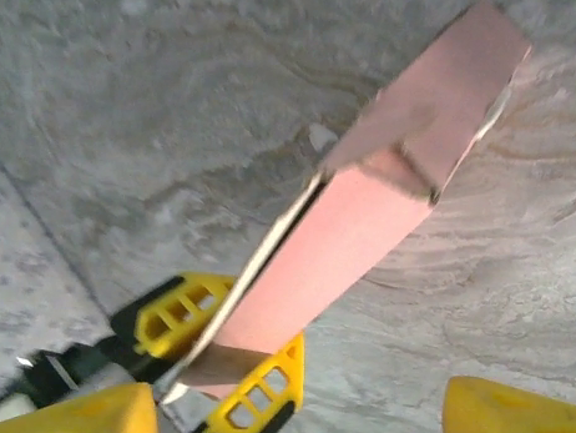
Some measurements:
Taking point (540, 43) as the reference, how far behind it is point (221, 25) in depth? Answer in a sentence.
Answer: Relative to point (540, 43), point (221, 25) is further back by 10.9 cm.
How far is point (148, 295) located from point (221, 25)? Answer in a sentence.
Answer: The direct distance between point (148, 295) and point (221, 25) works out to 19.1 cm.
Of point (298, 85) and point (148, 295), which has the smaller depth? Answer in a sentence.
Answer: The nearer to the camera, of point (298, 85) and point (148, 295), is point (148, 295).
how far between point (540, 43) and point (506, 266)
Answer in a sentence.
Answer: A straight line from point (540, 43) to point (506, 266) would be 12.2 cm long.
